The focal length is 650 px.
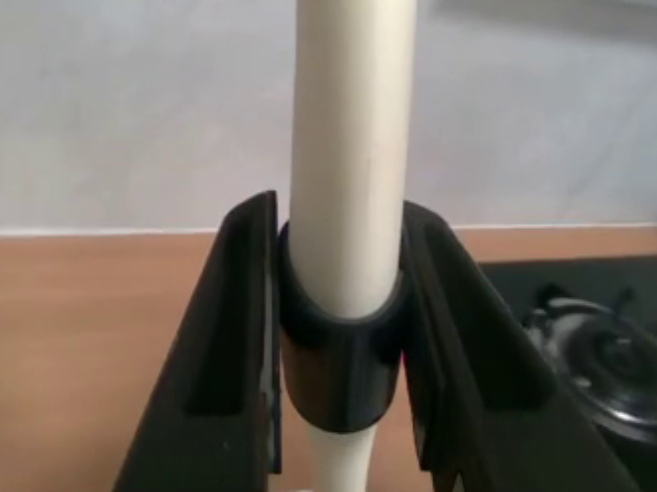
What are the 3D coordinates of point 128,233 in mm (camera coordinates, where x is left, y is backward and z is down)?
(203, -646, -13)

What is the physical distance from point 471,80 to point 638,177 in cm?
39.3

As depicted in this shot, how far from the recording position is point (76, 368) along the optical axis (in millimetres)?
507

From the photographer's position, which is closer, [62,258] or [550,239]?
[62,258]

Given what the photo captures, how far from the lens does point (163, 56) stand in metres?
0.556

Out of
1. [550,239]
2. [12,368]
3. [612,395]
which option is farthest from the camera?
[550,239]

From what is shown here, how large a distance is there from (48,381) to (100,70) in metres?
0.262

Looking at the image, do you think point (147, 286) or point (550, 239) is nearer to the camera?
point (147, 286)

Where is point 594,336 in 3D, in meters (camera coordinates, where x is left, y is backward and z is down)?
(-0.296, -0.742, 0.101)

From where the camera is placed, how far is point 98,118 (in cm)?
57.3

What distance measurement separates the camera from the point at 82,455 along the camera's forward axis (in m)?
0.457

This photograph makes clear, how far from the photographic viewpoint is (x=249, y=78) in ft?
1.982

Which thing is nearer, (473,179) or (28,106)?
(28,106)

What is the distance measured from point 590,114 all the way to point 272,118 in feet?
1.385

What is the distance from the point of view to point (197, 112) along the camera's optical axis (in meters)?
0.609

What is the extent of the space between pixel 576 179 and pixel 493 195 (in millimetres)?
133

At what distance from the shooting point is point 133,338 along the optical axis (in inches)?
21.69

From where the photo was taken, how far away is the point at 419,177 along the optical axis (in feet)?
2.582

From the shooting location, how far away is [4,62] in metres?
0.507

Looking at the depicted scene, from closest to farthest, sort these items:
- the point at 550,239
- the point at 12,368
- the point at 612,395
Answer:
the point at 12,368, the point at 612,395, the point at 550,239

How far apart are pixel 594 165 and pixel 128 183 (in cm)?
62.3

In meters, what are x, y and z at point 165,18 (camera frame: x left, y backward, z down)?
(0.136, -0.534, -0.190)

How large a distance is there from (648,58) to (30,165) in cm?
70.2
